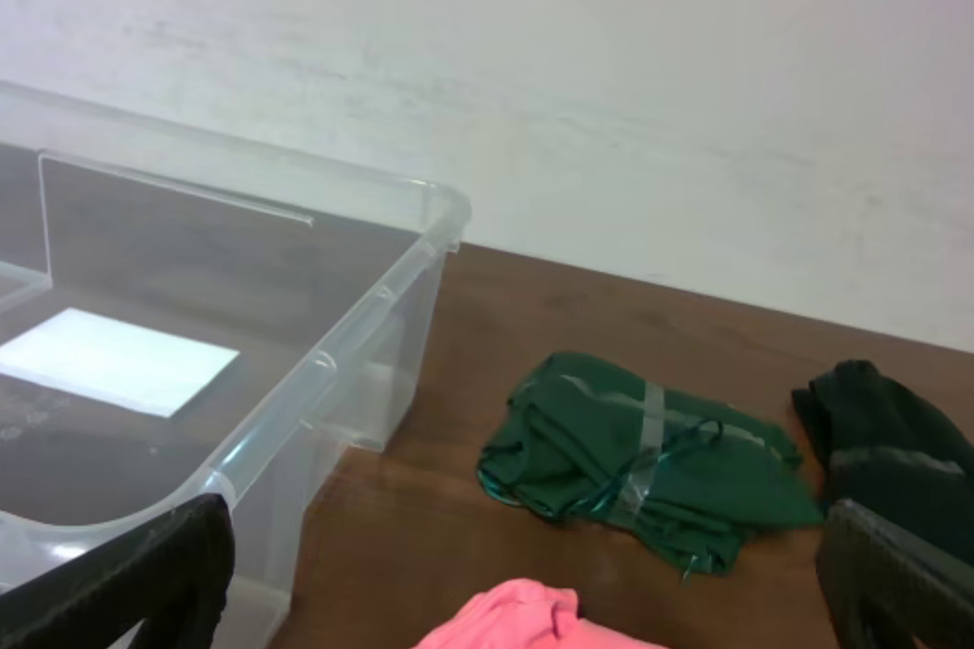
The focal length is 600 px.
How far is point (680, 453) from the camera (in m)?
0.32
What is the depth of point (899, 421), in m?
0.40
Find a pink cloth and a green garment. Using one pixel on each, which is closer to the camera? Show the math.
Pink cloth: pixel (519, 624), depth ≈ 23.2 cm
Green garment: pixel (559, 456), depth ≈ 31.5 cm
Depths: 23.2 < 31.5
Closer to the camera: pink cloth
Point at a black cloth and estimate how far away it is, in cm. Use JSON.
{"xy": [903, 462], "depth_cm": 36.7}
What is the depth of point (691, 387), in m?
0.47
